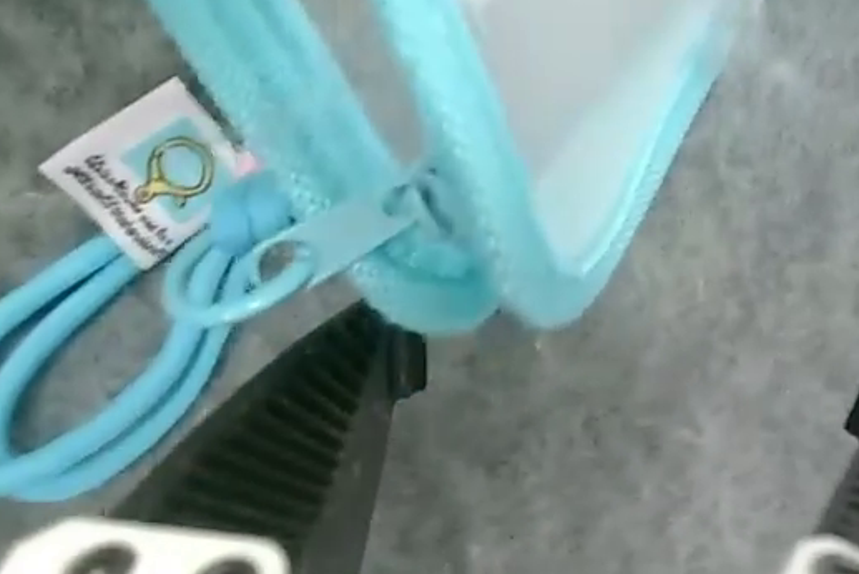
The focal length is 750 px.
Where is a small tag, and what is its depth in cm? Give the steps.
Position in the image: (137, 172)
Edges: (94, 220), (210, 116)
Size in pixels = √((210 − 94)² + (220 − 116)²) = 156 px
Physical size ≈ 3.1 cm
Distance = focal length × physical size ÷ size in pixels = 750 × 3.1 ÷ 156 = 14.9 cm
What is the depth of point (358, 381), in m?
0.103
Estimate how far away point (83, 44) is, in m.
0.151
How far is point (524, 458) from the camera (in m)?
0.197
